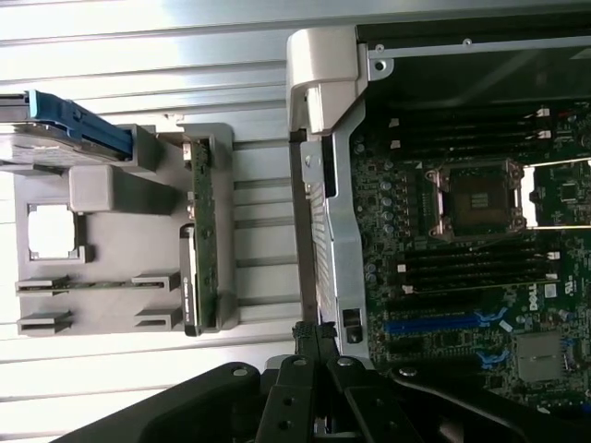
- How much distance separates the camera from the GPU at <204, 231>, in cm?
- Depth: 30.7 centimeters.
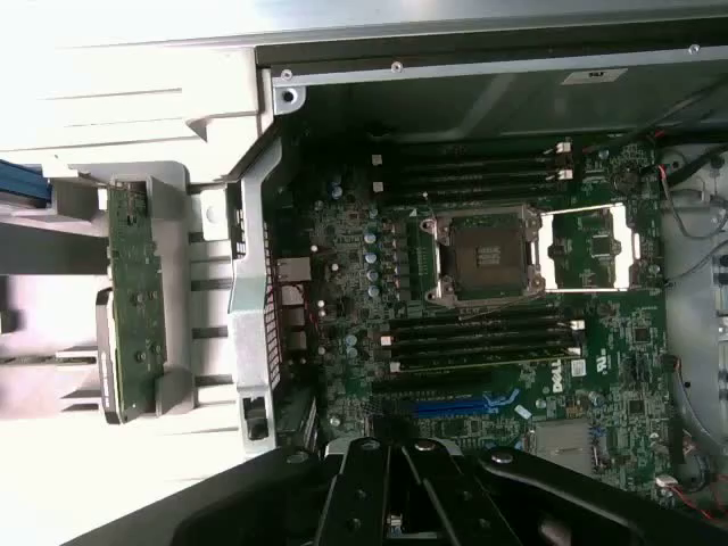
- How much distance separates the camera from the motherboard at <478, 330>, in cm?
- Depth: 35.2 centimeters.
